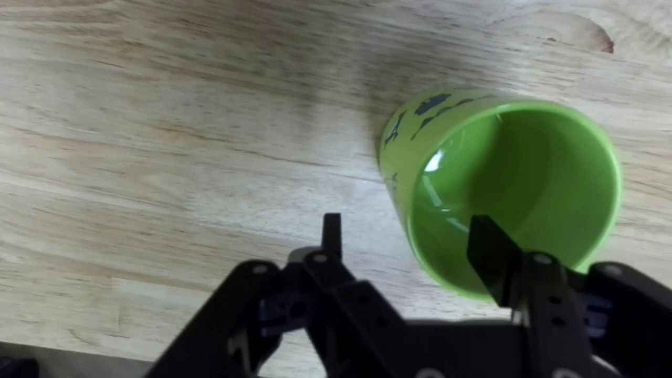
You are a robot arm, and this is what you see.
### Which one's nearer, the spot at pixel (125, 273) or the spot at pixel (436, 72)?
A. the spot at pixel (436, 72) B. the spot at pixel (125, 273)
A

